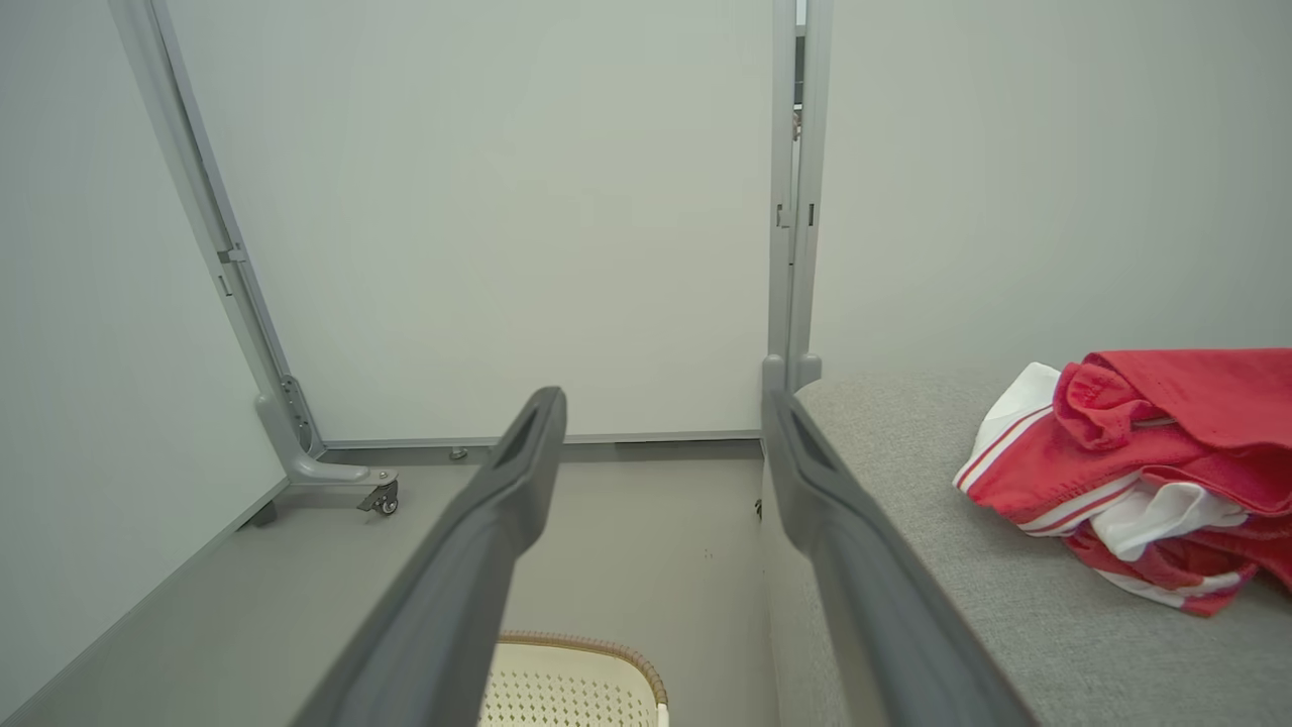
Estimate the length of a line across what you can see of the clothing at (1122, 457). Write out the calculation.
Actual span: about 14.3 cm
Endpoints: (1122, 350), (1122, 590)
Apparent span = 590 - 350 = 240 px
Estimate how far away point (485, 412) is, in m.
0.995
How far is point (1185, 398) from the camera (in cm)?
26.6
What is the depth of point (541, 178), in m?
0.812
